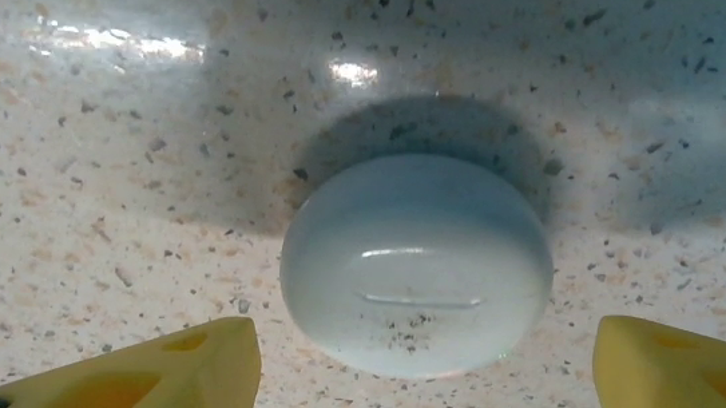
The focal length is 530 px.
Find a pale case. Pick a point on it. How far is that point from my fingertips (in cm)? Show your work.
Where the fingertips would meet: pixel (425, 343), depth ≈ 9.3 cm
Pale case: pixel (416, 265), depth ≈ 8.2 cm
Forward = object depth - fingertip depth = 8.2 - 9.3 = -1.1 cm
Right of the fingertips ≈ -0.2 cm
Down from the fingertips ≈ -1.6 cm
Straight-line distance = sqrt(forward^2 + right^2 + down^2) = sqrt((-1.1)^2 + (-0.2)^2 + (-1.6)^2) = 2.0 cm
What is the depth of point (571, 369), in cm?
13.5
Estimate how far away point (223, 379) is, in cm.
7.9
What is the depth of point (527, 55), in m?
0.083
